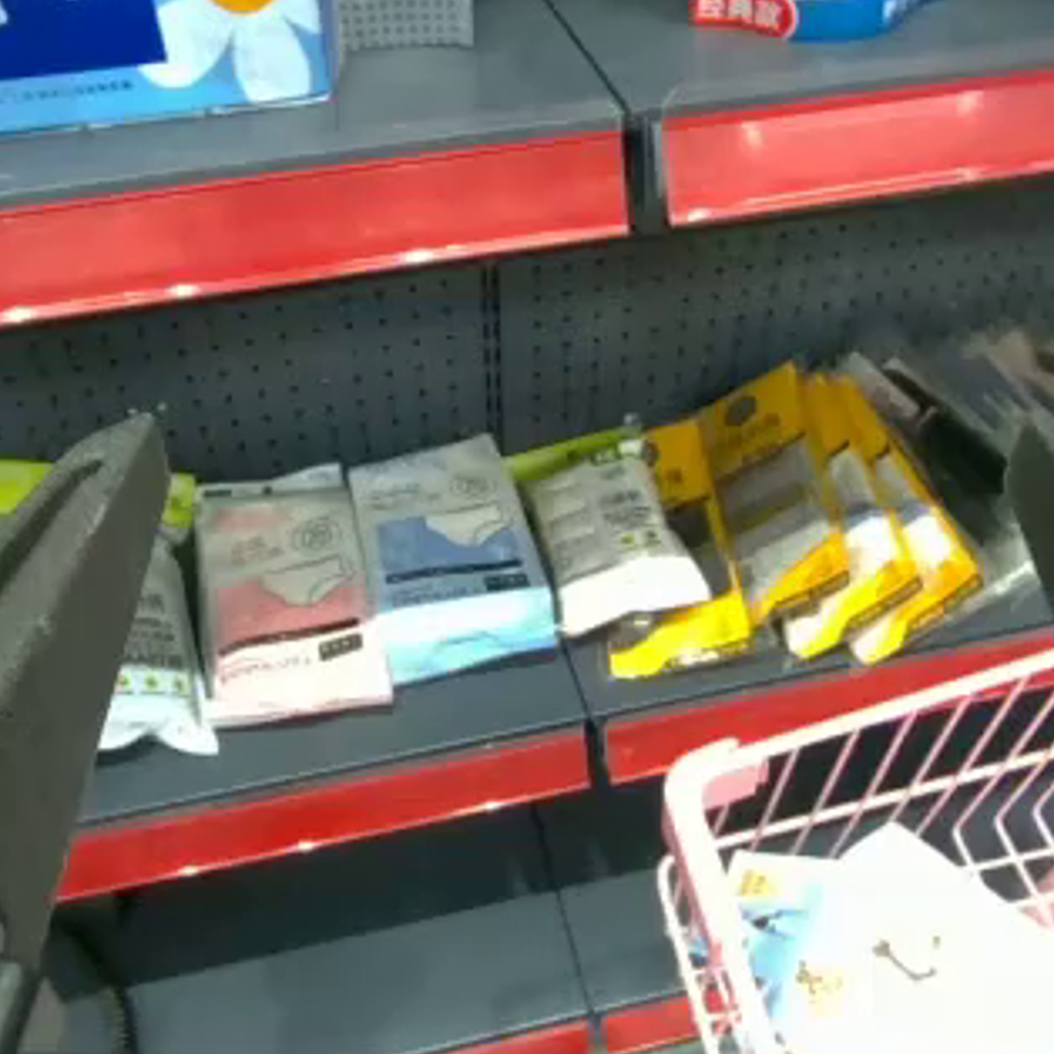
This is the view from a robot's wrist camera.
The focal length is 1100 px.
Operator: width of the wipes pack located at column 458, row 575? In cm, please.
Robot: 11.6 cm
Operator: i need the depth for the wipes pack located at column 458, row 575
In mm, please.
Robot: 739 mm
